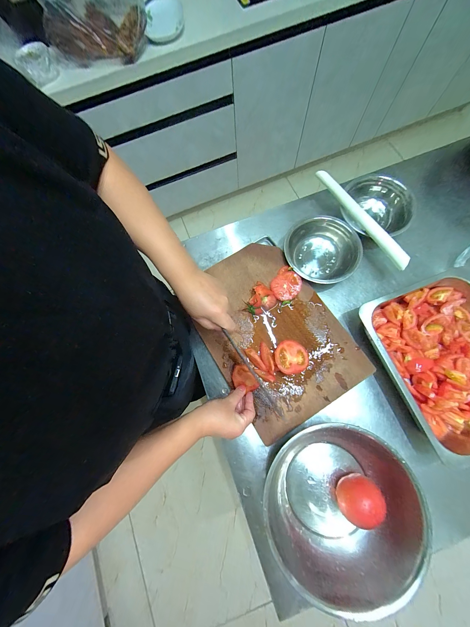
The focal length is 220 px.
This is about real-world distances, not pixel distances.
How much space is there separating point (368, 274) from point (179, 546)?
142.8 cm

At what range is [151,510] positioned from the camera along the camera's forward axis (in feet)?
3.56

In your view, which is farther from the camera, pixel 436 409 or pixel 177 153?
pixel 177 153

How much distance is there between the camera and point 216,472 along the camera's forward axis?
1136mm

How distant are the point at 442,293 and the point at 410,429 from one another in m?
0.30

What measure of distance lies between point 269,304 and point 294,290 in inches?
2.59

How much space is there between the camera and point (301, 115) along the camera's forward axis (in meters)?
0.95

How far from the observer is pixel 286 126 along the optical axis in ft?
3.41

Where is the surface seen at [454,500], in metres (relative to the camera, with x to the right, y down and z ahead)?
(0.421, 0.358, 0.425)

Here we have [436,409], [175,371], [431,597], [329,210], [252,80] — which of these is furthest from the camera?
[431,597]

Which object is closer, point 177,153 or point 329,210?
point 329,210

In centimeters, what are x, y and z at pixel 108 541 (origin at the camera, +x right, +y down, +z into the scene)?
(-59.1, 106.5, 103.6)

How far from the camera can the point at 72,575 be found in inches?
33.24

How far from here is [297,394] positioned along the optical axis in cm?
45.6

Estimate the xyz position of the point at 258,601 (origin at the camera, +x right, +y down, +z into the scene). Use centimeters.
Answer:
(10.5, 127.1, 97.8)

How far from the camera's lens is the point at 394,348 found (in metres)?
0.48

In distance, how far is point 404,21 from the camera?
107.0cm

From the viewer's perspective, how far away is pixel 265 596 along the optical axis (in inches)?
38.37

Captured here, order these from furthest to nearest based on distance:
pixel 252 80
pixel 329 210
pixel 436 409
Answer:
pixel 252 80 > pixel 329 210 > pixel 436 409

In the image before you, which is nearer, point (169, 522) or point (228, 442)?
point (228, 442)

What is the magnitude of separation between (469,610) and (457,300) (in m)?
1.43

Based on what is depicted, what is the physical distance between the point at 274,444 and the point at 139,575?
1.21m

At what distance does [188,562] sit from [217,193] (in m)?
2.03
